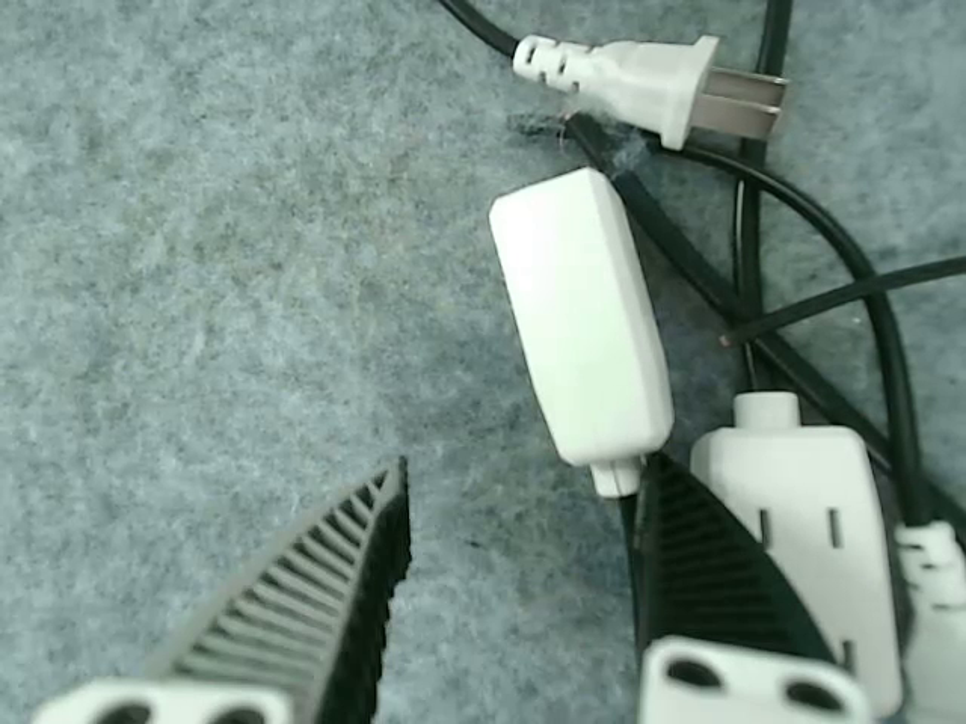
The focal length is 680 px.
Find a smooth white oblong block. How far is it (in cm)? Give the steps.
Position in the image: (581, 317)
Endpoints: (547, 179), (633, 495)
Apparent size = √((633 − 547)² + (495 − 179)²) = 327 px
Real size ≈ 5.9 cm
Depth = focal length × real size ÷ apparent size = 680 × 5.9 ÷ 327 = 12.3 cm
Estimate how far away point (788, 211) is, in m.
0.141
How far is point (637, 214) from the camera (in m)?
0.139
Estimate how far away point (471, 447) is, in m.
0.144
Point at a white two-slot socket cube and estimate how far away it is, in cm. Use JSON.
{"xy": [800, 512], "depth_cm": 12.1}
